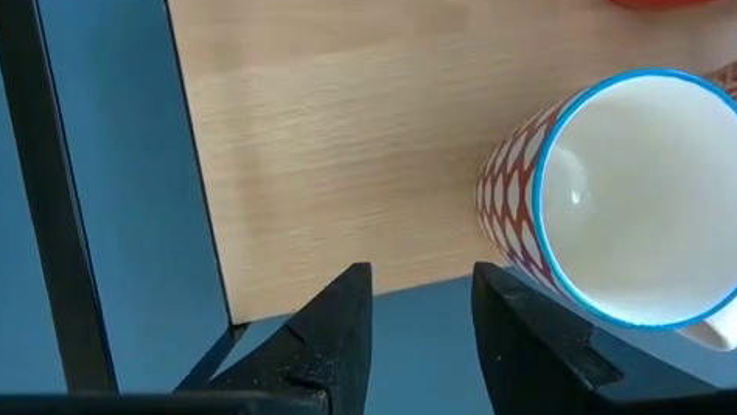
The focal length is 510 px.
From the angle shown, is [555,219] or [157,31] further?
[157,31]

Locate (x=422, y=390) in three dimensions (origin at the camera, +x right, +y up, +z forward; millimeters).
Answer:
(33, -112, 308)

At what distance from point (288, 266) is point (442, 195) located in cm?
8.7

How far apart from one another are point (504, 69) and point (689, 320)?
0.502ft

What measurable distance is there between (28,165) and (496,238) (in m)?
0.167

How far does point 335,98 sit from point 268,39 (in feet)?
0.144

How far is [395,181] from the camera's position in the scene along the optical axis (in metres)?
0.259

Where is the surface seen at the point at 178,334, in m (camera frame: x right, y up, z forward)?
(-0.111, -0.074, 0.298)

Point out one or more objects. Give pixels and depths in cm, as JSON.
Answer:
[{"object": "blue-rimmed patterned mug", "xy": [653, 198], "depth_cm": 18.8}]

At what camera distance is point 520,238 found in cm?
17.5

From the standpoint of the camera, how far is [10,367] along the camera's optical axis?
29.2 centimetres

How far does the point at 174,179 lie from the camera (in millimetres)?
295

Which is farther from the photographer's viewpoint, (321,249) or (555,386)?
(321,249)

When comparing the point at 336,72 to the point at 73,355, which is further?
the point at 336,72

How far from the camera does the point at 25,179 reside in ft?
0.386

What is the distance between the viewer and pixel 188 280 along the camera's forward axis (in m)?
0.297

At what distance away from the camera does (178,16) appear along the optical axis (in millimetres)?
249

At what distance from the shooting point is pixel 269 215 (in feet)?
0.836
